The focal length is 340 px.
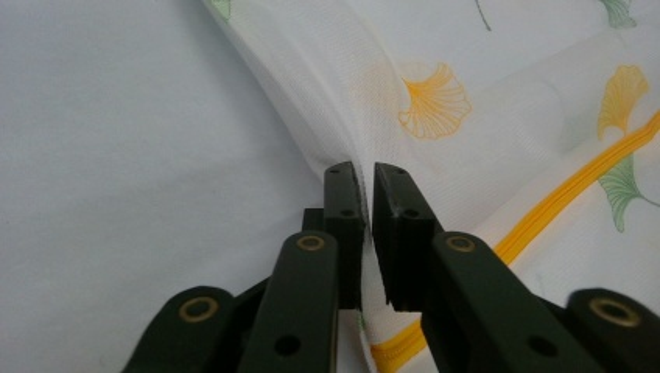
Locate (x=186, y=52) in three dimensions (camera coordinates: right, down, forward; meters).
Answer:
(-0.055, -0.052, 0.130)

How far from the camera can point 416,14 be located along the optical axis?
0.175m

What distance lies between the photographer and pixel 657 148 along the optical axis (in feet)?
0.727

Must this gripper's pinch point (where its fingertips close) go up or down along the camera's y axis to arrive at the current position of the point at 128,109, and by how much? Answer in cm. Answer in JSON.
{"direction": "up", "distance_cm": 3.4}

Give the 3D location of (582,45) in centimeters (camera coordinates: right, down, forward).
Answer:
(16.4, -9.1, 21.6)

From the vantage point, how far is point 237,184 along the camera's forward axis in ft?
0.413

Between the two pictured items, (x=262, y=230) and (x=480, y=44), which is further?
(x=480, y=44)

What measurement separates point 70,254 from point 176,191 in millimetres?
36

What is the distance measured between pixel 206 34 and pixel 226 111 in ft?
0.104

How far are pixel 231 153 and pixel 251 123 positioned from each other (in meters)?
0.019

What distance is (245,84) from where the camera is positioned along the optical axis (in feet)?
0.381

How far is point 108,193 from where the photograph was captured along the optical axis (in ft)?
0.365

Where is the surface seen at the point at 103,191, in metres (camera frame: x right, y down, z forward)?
(-0.075, 0.002, 0.111)

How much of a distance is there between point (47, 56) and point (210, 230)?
8.2 centimetres

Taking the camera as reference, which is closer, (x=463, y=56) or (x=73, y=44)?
(x=73, y=44)

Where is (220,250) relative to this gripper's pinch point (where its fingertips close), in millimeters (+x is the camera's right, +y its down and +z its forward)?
(-49, 16, 6)

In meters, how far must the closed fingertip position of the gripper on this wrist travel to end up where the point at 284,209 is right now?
0.027

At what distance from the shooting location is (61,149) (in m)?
0.110

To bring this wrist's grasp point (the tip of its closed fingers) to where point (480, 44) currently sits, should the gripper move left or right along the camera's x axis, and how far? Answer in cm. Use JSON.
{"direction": "right", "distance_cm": 7.4}

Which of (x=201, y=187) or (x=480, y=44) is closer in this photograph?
(x=201, y=187)

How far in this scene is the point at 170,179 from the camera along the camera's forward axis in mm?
118

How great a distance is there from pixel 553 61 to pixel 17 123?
10.29 inches

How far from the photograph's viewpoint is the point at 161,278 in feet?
0.365

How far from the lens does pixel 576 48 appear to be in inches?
8.37
